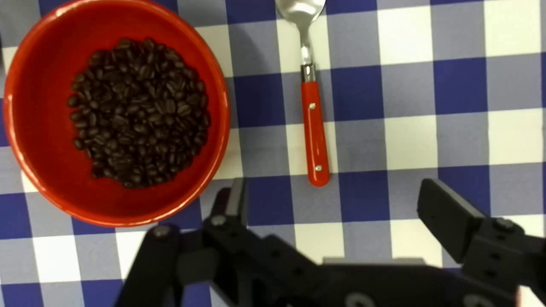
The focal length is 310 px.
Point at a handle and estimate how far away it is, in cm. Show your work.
Location: (313, 125)
Opposite edges: (310, 81), (319, 186)
Size in the image = √((319 - 310)² + (186 - 81)²) = 105 px
Actual size ≈ 8.5 cm
Distance = focal length · actual size / size in the image = 310 · 8.5 / 105 = 25.1 cm
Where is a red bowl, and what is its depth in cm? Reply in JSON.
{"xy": [84, 27], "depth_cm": 23.0}
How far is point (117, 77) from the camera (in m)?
0.252
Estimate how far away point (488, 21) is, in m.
0.242
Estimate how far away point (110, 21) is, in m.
0.232
